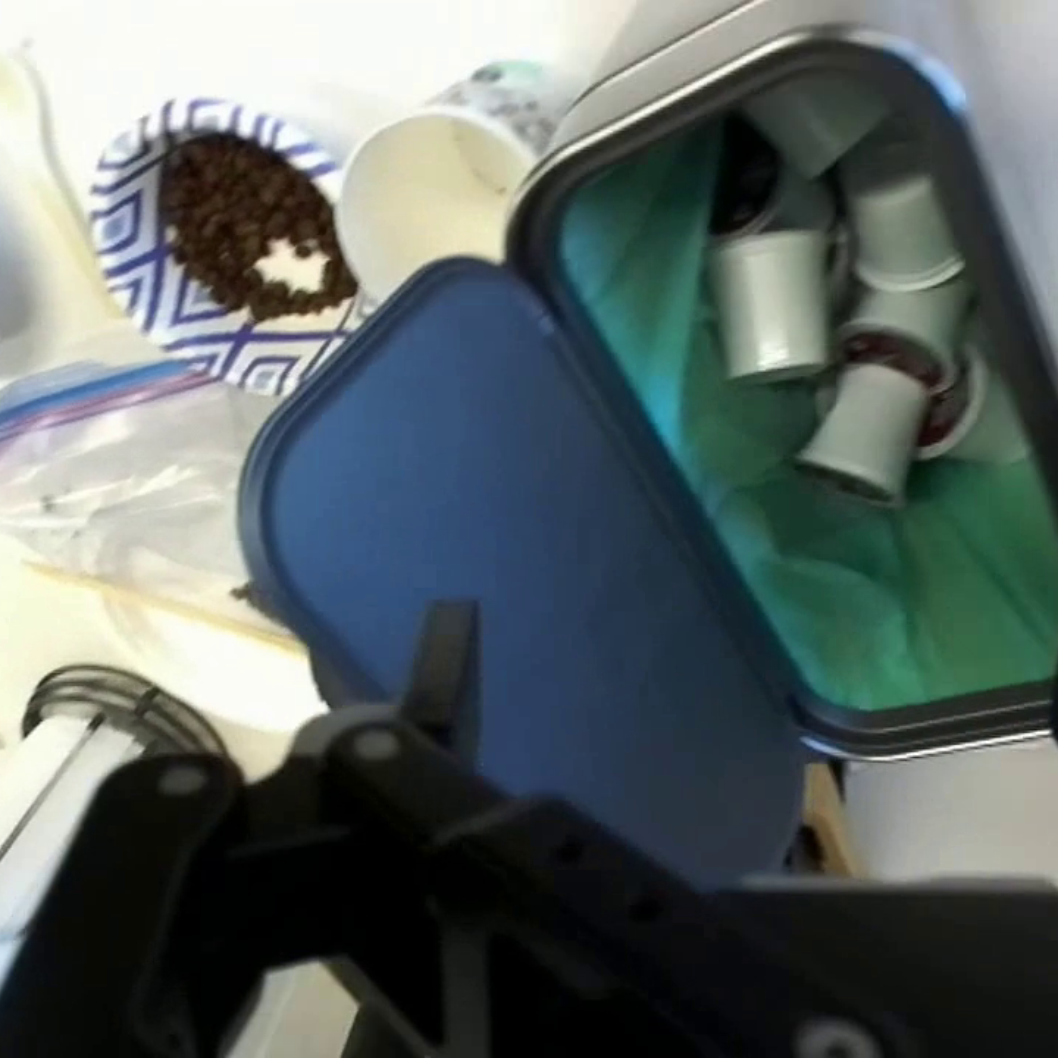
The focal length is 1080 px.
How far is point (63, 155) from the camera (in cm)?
54.6
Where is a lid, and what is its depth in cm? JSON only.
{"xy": [445, 482], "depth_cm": 27.0}
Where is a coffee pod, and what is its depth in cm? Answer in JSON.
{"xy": [857, 453], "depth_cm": 41.7}
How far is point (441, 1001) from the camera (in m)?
0.10
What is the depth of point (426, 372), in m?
0.27
